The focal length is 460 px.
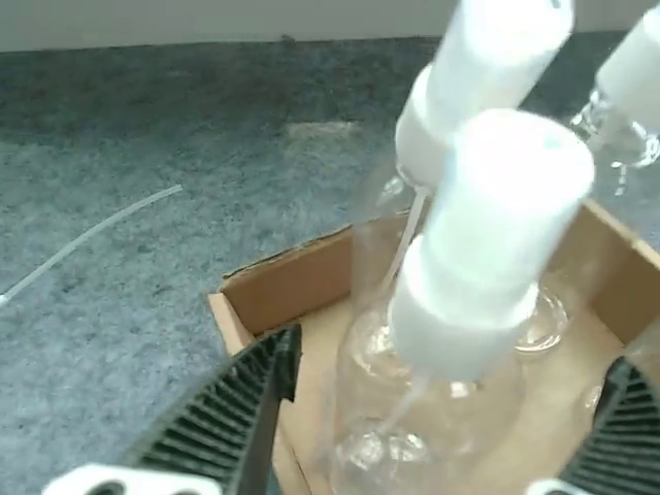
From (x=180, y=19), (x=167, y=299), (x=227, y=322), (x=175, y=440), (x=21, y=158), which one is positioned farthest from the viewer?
(x=180, y=19)

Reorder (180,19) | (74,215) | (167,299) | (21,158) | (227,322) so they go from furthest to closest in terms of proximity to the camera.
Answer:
(180,19)
(21,158)
(74,215)
(167,299)
(227,322)

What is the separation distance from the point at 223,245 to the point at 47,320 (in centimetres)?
8.4

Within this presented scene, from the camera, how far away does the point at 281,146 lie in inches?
10.87

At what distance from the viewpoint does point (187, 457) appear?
0.258 ft

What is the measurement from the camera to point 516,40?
0.08m

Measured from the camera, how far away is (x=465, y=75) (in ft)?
0.27

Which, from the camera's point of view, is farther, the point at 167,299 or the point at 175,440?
the point at 167,299

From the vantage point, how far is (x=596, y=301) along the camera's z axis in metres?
0.20

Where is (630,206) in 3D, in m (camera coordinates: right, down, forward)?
(0.087, -0.012, 0.140)

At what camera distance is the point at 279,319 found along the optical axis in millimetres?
199

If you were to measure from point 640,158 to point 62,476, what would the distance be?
220mm

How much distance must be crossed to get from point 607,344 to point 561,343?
0.063ft

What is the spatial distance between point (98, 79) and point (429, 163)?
0.986 ft

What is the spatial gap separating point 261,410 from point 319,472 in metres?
0.09

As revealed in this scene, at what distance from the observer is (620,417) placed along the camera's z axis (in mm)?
87

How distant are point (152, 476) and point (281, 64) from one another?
303mm

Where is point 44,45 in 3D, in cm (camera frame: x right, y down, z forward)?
(-22.0, -14.9, 34.3)

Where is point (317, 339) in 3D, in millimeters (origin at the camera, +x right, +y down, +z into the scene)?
(-11, 40, 200)

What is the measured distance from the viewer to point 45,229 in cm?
24.2

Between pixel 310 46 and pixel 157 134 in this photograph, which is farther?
pixel 310 46

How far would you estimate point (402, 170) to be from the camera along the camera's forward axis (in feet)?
0.38
